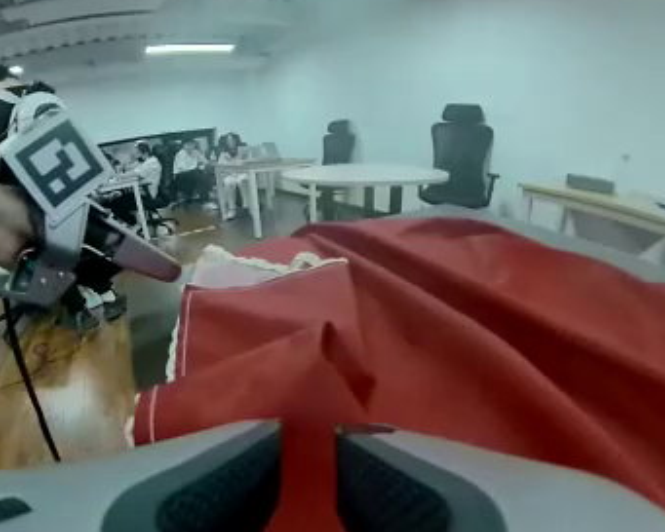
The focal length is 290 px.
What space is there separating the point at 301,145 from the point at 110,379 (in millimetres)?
4138

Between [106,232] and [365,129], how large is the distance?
356.1 cm

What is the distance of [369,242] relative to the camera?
18.43 inches

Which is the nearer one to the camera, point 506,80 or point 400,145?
point 506,80

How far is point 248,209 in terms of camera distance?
3.91m

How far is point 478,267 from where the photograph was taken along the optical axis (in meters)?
0.39

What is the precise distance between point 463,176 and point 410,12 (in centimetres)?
173.6

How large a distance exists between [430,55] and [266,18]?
2385mm

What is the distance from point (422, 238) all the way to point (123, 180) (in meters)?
3.54

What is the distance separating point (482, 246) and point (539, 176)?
226.2 centimetres

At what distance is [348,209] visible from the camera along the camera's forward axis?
12.777ft

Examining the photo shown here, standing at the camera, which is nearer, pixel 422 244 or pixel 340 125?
pixel 422 244

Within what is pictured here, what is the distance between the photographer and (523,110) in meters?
1.98

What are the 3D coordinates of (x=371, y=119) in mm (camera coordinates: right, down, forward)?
(470, -1700, 3226)

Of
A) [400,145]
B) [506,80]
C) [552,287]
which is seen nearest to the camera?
[552,287]

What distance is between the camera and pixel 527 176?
214.4cm

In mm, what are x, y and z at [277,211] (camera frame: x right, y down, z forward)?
(-769, -782, 4074)

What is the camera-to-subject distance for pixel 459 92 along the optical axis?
7.681 ft

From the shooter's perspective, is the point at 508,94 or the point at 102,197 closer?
the point at 508,94

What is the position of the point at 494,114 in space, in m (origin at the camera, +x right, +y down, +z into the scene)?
(1.373, -1.277, 2.181)

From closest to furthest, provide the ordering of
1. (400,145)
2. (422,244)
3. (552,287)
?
(552,287)
(422,244)
(400,145)

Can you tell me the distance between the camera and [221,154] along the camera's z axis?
3920mm

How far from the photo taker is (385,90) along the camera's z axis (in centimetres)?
293.5
